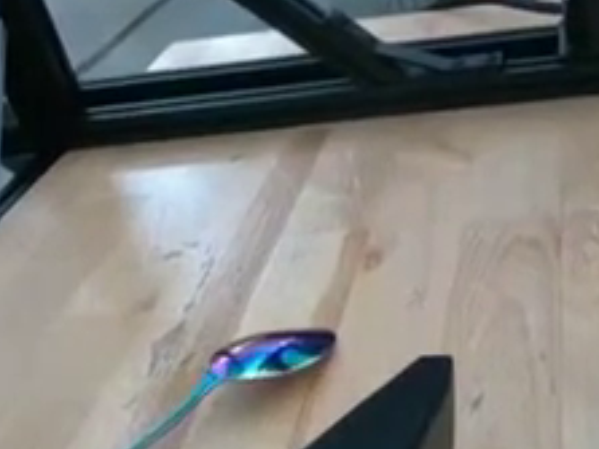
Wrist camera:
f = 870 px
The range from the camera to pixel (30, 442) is 36 cm.
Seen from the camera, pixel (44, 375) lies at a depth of 39 cm.
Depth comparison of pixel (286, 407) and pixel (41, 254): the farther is pixel (41, 254).
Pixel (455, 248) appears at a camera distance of 39 cm.
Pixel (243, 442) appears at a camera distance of 33 cm.
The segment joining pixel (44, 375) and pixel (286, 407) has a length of 12 cm.
